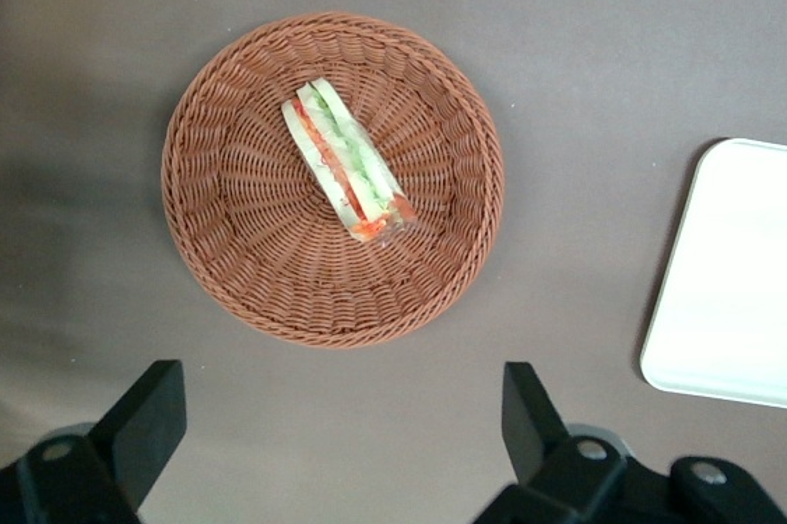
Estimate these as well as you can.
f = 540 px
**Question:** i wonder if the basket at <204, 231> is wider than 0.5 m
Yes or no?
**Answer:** No.

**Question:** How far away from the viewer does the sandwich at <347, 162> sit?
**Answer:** Depth: 41.8 cm.

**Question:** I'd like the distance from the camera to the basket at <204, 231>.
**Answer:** Its depth is about 49.8 cm.

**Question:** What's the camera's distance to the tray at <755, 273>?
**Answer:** Its depth is about 53.8 cm.

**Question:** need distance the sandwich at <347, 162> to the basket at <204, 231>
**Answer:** Best guess: 16.9 cm.

